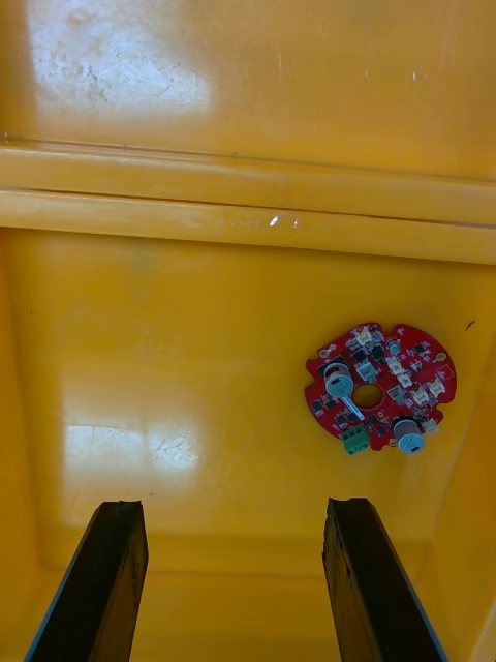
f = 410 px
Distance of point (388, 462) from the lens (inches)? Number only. 11.3
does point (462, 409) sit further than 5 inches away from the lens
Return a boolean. true
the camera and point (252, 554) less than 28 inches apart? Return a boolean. true
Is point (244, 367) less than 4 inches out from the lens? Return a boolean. false
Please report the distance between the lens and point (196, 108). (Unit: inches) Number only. 8.2
